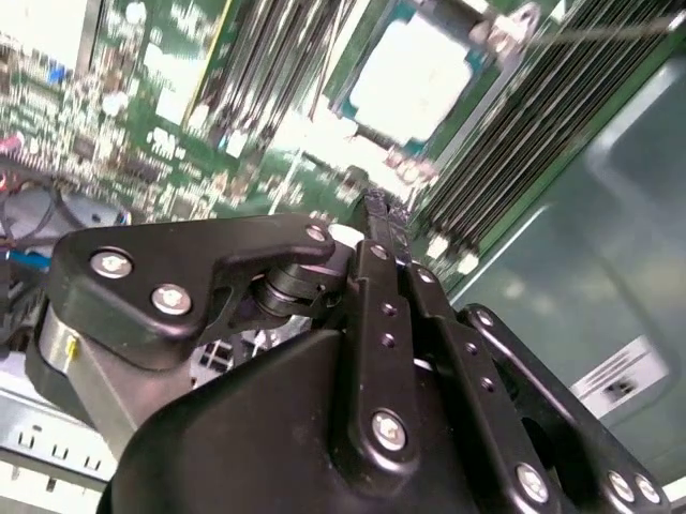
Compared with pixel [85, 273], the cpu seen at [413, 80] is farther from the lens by 0.122 m.
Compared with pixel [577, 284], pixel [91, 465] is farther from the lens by 0.072 m.
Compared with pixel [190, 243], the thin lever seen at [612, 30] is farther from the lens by 0.091 m.
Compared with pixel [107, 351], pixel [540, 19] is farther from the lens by 0.109 m.
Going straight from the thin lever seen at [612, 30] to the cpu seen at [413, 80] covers 0.085 m.
